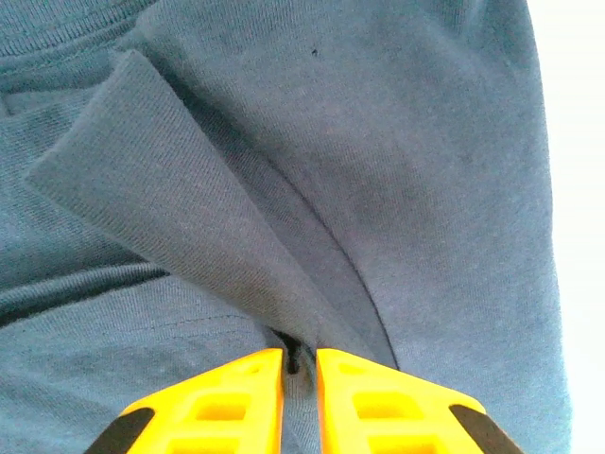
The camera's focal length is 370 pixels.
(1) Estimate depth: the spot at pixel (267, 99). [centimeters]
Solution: 9.0 cm
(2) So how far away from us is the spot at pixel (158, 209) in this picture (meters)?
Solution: 0.083 m
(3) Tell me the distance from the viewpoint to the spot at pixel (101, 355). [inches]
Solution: 4.1 in
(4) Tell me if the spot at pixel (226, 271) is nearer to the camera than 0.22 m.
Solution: Yes
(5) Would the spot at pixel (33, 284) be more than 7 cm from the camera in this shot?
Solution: Yes
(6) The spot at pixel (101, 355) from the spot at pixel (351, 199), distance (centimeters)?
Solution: 8.3 cm
